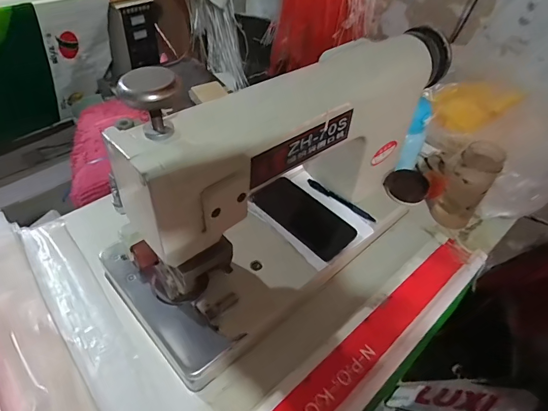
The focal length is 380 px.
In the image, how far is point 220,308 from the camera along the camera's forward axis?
0.494 metres

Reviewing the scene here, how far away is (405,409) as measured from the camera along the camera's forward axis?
1.019m

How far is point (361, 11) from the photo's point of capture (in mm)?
1004

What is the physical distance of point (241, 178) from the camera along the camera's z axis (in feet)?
1.283

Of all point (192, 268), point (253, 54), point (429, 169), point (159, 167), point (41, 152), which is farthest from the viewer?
point (41, 152)

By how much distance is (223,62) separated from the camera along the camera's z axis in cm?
156.9

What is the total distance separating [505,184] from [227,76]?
3.968 ft

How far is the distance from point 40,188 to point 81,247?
4.111 ft

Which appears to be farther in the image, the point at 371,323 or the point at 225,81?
the point at 225,81

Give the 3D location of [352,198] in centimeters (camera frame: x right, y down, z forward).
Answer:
(12.8, -1.2, 62.3)

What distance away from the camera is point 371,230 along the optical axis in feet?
1.976

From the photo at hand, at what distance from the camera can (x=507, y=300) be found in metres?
0.862

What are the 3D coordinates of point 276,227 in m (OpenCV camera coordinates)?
(0.003, 0.034, 0.583)

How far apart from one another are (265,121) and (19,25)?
128.7 cm

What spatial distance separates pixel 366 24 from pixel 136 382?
0.998 m

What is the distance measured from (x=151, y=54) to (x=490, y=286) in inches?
58.28

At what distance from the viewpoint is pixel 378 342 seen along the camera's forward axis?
1.728ft

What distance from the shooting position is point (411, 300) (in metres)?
0.571

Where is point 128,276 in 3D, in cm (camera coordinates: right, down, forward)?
(-19.9, 9.7, 52.0)

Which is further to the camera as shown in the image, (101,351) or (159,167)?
(101,351)

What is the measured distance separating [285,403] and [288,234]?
228 mm

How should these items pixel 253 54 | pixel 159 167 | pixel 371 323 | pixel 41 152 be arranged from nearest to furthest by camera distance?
1. pixel 159 167
2. pixel 371 323
3. pixel 253 54
4. pixel 41 152
